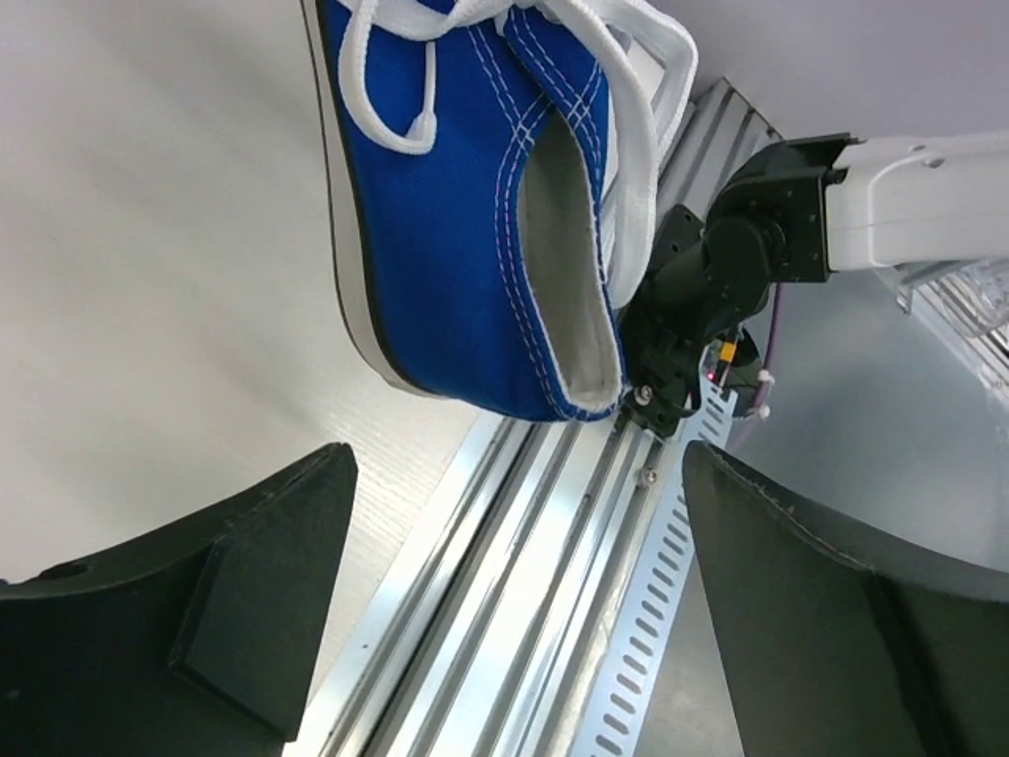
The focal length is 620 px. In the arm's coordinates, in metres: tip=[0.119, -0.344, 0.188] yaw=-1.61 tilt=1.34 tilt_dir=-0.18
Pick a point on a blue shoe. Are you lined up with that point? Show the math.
Blue shoe: at (470, 279)
Going straight down, the gripper lands at: (334, 555)
Error right in the picture ≈ -0.019 m, after correcting for the viewing angle (in raw pixels, the point is right of the landing spot)
Error up in the picture ≈ 0.039 m
Picture right, in the arm's axes = (cos(yaw), sin(yaw)) = (cos(-1.61), sin(-1.61)) = (-0.039, -0.999)
Picture up, in the arm's axes = (-sin(yaw), cos(yaw)) = (0.999, -0.039)
Move = error right * picture right + error up * picture up = -0.019 * (-0.039, -0.999) + 0.039 * (0.999, -0.039) = (0.040, 0.017) m
Goal = tip + move = (0.119, -0.344) + (0.040, 0.017) = (0.159, -0.327) m
Distance to move = sqrt(0.040^2 + 0.017^2) = 0.043 m
Lined up (within 0.02 m)? 0.043 >= 0.02, so no
